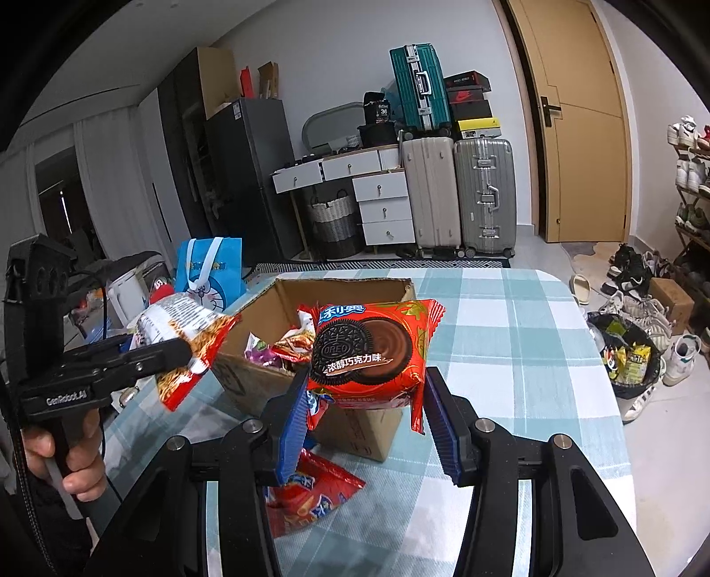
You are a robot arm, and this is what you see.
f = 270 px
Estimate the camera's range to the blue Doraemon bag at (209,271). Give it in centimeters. I'd estimate 65.1 cm.
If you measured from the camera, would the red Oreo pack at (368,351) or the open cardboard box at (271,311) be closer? The red Oreo pack is nearer.
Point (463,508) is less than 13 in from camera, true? Yes
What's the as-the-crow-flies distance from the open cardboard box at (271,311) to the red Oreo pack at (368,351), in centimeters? Roughly 30.3 cm in a straight line.
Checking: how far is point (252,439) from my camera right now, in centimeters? It's about 6.7 cm away.
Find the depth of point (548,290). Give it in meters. It's 0.427 m away.
